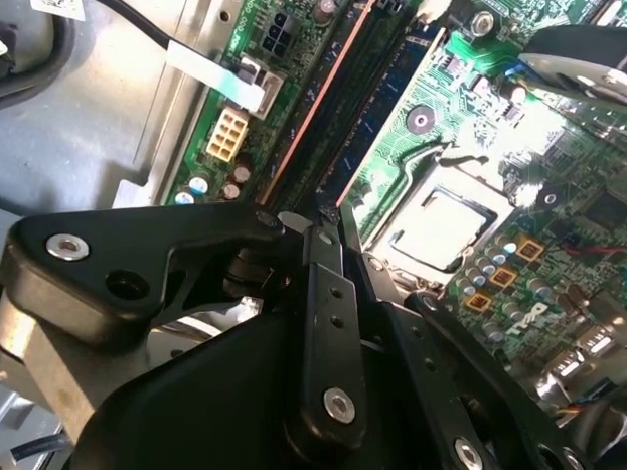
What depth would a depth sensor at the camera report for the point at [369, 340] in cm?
Its depth is about 9.8 centimeters.
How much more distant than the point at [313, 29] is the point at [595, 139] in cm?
2.9 centimeters farther.
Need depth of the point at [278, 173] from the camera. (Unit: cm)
Somewhere near 15.8 centimeters.
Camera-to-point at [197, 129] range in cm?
That's 16.2 centimeters.
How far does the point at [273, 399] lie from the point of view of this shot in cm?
Roughly 6.7 centimeters.
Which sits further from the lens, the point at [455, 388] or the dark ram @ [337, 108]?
That's the dark ram @ [337, 108].
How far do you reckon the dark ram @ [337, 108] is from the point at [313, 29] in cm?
I'd say 2.9 centimeters.
